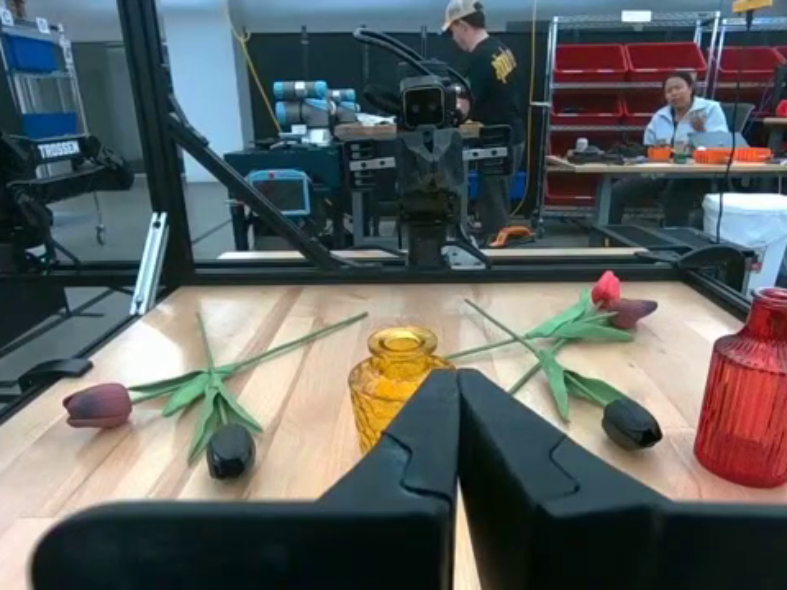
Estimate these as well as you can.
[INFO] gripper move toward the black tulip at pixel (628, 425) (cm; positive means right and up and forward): +14.5, -16.1, +22.4
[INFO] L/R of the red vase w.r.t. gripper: right
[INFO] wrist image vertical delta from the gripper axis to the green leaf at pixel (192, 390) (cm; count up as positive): -18.1
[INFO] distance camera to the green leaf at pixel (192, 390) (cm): 46.0
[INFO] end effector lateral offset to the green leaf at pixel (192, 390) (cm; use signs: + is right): -19.9
